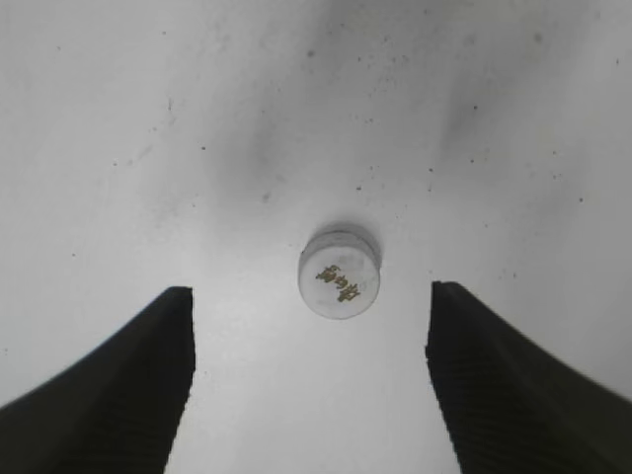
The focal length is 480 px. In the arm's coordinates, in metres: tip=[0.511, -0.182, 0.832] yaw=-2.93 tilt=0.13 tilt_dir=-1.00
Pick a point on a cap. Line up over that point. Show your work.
Cap: pixel (339, 275)
Spot straight below the gripper: (316, 259)
Offset right in the image ≈ 0.007 m
Offset up in the image ≈ -0.006 m
Image right, in the arm's axes = (cos(yaw), sin(yaw)) = (cos(-2.93), sin(-2.93)) = (-0.978, -0.210)
Image up, in the arm's axes = (-sin(yaw), cos(yaw)) = (0.210, -0.978)
Move = offset right × image right + offset up × image up = 0.007 × (-0.978, -0.210) + (-0.006) × (0.210, -0.978) = (-0.008, 0.004) m
New position = tip + move = (0.511, -0.182) + (-0.008, 0.004) = (0.503, -0.178) m
Distance to move = √((-0.008)² + 0.004²) = 0.009 m
Lined up before moving (within 0.02 m)? 0.009 < 0.02, so yes
